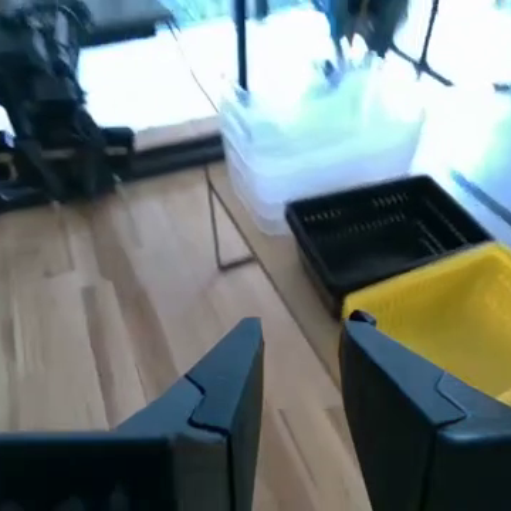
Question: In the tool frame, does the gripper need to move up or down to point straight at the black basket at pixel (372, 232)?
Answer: To aim directly at the black basket at pixel (372, 232), the end effector must shift, in its own frame, down.

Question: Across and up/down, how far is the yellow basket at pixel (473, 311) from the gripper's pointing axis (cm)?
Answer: It's 17.6 centimetres to the right and 13.1 centimetres down.

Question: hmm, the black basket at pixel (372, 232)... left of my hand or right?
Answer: Easy: right.

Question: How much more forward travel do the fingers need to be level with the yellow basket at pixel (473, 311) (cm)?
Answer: 26.6 centimetres.

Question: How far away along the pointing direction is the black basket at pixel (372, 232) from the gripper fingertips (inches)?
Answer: Around 14.8 inches forward.

